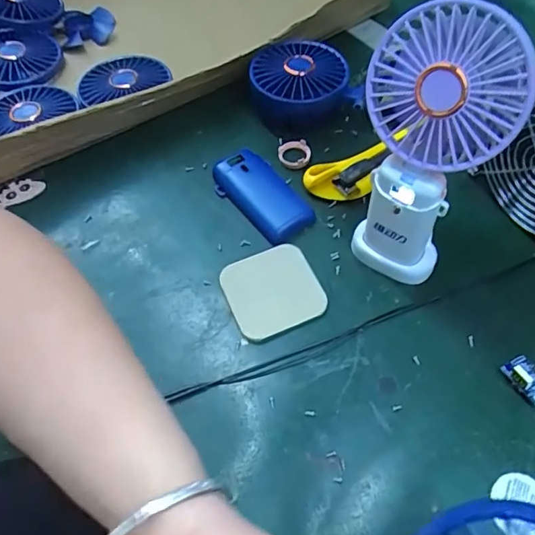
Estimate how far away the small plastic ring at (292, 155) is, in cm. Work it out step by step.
Edges: (277, 155), (311, 155)
Actual span ≈ 3.0 cm
Span in the image = 311 - 277 = 34 px
Focal length ≈ 490 px
Distance from the camera = focal length · actual span / span in the image = 490 · 3.0 / 34 = 43.2 cm
